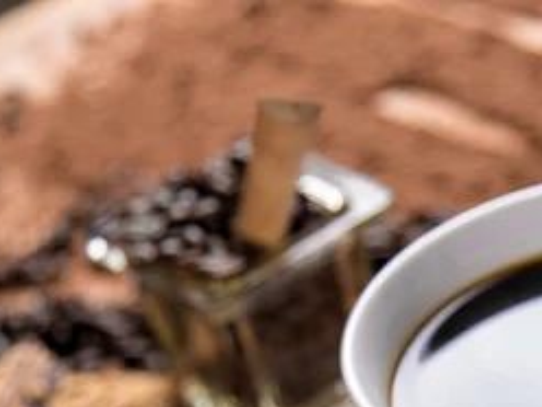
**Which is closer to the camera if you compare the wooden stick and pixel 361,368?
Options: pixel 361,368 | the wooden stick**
pixel 361,368

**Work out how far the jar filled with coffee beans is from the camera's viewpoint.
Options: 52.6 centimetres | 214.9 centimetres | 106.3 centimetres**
52.6 centimetres

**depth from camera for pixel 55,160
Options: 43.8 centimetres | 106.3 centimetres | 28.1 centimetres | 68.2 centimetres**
68.2 centimetres

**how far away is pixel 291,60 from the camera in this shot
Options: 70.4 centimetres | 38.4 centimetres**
70.4 centimetres

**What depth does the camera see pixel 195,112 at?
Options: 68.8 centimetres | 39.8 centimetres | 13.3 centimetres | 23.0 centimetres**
68.8 centimetres

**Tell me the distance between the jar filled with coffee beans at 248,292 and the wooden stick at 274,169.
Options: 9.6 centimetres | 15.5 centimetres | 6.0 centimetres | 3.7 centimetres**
3.7 centimetres

